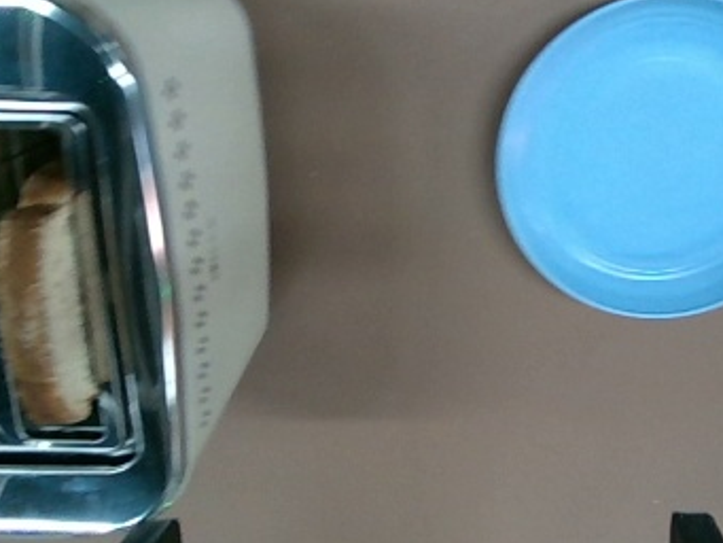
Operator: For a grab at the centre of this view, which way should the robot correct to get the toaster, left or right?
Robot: left
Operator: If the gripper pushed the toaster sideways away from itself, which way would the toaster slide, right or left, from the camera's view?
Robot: left
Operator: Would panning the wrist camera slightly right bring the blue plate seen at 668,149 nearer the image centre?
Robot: yes
